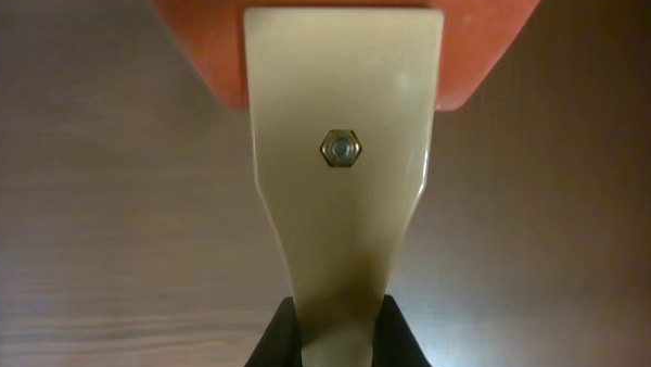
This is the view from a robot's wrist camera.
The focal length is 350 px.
Question: Tell me how far into the scene point (29, 237) sits, measured from the camera. Answer in a sentence.
Answer: Seen from the camera, point (29, 237) lies at a depth of 28.0 centimeters.

Question: Need depth of point (99, 148) from the camera. Answer in a sentence.
Answer: In camera coordinates, point (99, 148) has a depth of 28.4 centimeters.

Question: Give me the depth of point (112, 330). Answer in a sentence.
Answer: Point (112, 330) appears at a camera distance of 28.1 centimeters.

Question: What distance separates point (545, 74) from the camera? Answer in a sentence.
Answer: In camera coordinates, point (545, 74) has a depth of 30.9 centimeters.

Question: Not the pixel distance, the real one: how far is point (112, 330) from point (99, 148)? Answer in a sentence.
Answer: In the real scene, point (112, 330) and point (99, 148) are separated by 14.7 centimeters, point to point.

Question: Please determine how far apart point (545, 74) and point (636, 324) are. Answer in a sentence.
Answer: A straight line from point (545, 74) to point (636, 324) would be 23.7 centimeters long.

Question: I'm checking: point (636, 324) further than 20 centimeters from the camera? (yes/no)
Answer: Yes

